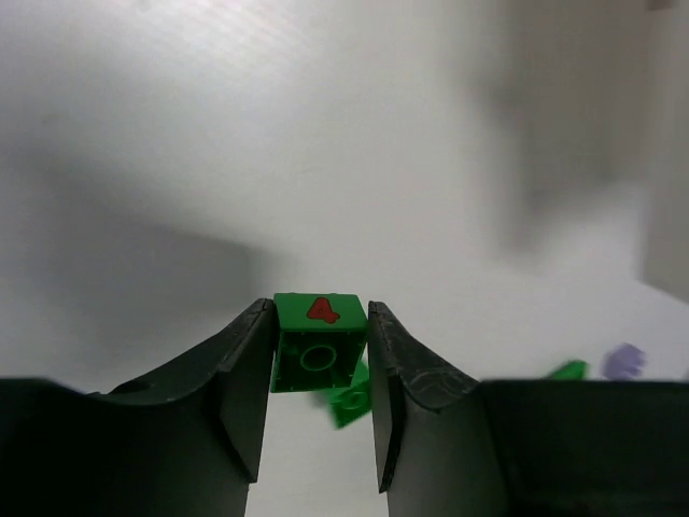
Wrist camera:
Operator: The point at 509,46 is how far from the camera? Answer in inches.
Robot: 8.9
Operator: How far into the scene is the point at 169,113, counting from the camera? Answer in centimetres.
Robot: 16.4
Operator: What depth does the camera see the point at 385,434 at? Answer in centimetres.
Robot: 8.9
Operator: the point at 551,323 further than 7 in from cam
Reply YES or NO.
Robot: YES
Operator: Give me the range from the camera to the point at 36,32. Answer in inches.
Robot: 5.3
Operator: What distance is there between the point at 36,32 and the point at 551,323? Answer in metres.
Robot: 0.401
